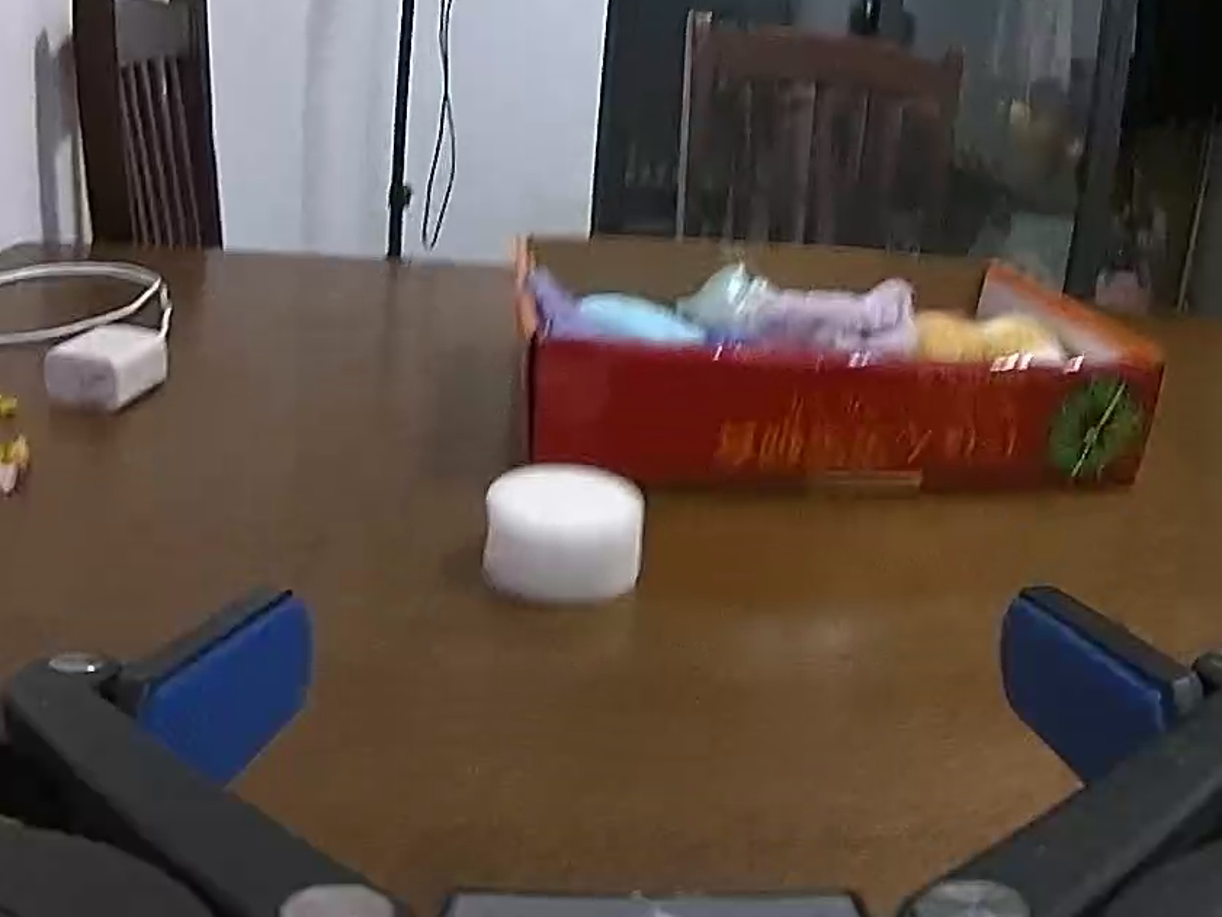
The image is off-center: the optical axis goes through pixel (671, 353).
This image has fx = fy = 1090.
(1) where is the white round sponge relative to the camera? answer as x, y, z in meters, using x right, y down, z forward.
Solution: (-0.034, 0.074, 0.387)
